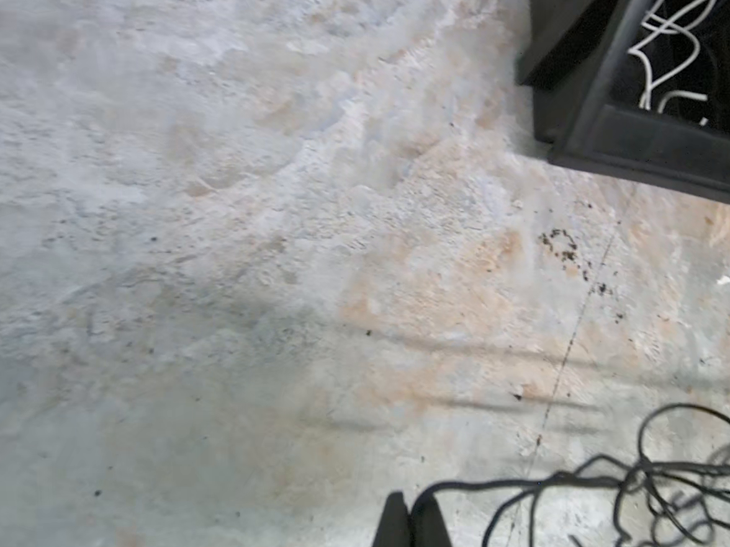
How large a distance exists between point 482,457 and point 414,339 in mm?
52

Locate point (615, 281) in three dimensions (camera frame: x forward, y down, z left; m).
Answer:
(0.198, 0.004, -0.126)

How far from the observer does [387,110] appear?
0.623 feet

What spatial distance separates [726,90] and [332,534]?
0.273 meters

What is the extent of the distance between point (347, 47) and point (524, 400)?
167 millimetres

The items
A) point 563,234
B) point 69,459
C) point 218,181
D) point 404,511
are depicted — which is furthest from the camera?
point 563,234

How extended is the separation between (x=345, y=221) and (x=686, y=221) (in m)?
0.192

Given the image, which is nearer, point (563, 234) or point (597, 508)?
point (597, 508)

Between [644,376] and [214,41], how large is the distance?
23.9 centimetres

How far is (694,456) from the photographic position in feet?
0.615

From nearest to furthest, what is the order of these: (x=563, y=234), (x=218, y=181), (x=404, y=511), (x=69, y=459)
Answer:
1. (x=404, y=511)
2. (x=69, y=459)
3. (x=218, y=181)
4. (x=563, y=234)

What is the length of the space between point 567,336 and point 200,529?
161 mm

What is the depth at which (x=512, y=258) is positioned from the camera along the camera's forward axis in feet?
0.616

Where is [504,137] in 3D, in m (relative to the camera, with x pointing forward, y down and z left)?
(0.201, -0.063, -0.070)

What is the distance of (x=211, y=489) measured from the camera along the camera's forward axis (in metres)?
0.145

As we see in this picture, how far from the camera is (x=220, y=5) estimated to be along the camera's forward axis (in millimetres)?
183

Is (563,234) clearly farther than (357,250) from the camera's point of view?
Yes

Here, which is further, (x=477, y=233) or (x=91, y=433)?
(x=477, y=233)

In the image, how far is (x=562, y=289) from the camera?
19.0 centimetres

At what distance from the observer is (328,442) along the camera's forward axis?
0.155 m

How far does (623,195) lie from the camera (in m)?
0.210

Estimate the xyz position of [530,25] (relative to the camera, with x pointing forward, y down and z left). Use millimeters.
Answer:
(220, -126, -91)

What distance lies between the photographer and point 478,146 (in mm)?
196
